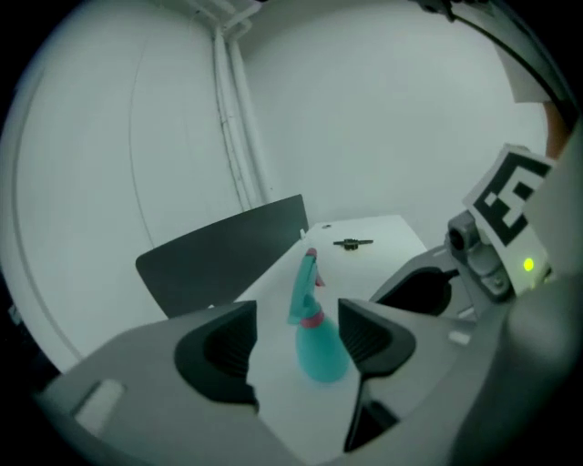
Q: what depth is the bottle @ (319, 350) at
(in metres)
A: roughly 0.132m
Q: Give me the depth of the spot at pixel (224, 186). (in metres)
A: roughly 0.687m
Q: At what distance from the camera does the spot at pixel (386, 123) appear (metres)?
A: roughly 0.571m
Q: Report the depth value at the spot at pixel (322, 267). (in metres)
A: roughly 0.483m
